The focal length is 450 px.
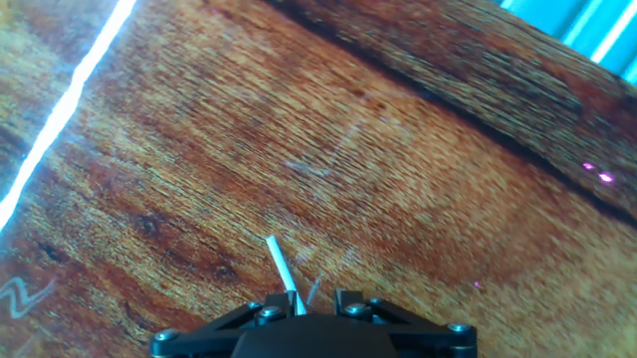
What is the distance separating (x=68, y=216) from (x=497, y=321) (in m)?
0.275

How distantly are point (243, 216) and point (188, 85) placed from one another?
0.086 m

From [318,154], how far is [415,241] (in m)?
0.078

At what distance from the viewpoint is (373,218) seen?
269 millimetres

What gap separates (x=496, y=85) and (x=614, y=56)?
0.207ft

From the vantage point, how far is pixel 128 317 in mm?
296

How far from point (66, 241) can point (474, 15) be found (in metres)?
0.285

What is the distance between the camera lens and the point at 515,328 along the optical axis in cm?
26.9

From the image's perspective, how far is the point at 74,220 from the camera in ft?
0.953

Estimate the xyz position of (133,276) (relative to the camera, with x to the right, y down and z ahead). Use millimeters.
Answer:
(-121, 66, 292)

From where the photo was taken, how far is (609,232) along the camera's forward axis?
25.5 cm

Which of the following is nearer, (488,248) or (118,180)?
(488,248)

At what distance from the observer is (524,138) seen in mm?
253

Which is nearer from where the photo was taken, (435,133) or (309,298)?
(435,133)

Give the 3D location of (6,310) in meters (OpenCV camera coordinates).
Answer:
(-0.215, 0.093, 0.306)

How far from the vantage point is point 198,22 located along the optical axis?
0.264 m

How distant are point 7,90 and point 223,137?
0.142m

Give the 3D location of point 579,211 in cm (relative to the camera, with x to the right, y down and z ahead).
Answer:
(14.6, 2.1, 25.6)

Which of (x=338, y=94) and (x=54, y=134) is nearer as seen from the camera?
(x=338, y=94)

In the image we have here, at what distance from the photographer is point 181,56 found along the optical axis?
0.268 m

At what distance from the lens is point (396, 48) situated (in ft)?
0.834
